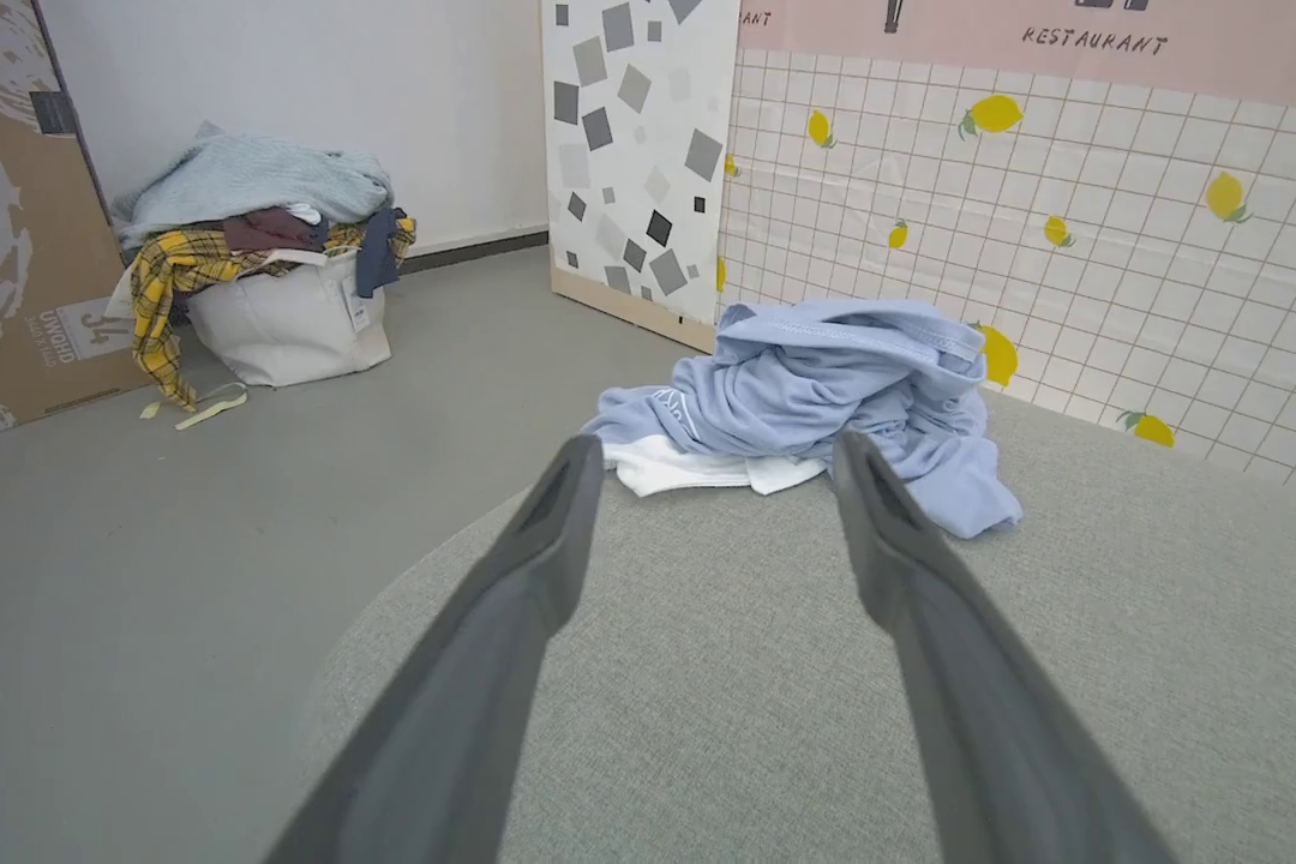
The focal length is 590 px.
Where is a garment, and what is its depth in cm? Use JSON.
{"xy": [241, 172], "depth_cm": 97.4}
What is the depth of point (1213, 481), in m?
0.401
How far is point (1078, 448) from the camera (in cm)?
42.4
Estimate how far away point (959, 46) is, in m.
0.840
